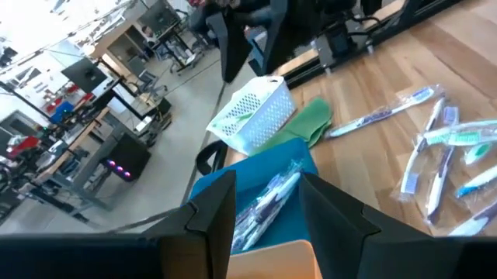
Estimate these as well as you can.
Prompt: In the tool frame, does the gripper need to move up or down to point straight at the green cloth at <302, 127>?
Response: Move the gripper down.

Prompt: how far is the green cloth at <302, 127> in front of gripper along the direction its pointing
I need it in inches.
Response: Approx. 16.6 in.

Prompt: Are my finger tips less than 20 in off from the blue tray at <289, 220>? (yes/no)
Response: yes

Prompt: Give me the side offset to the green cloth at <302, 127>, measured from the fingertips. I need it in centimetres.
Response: 10.0 cm right, more or less.

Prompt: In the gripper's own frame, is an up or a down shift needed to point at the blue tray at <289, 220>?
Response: It's down in the gripper's frame.

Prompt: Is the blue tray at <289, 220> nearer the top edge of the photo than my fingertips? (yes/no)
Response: No.

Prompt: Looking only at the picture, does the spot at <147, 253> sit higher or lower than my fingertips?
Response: In the picture, the spot at <147, 253> appears lower than the fingertips.

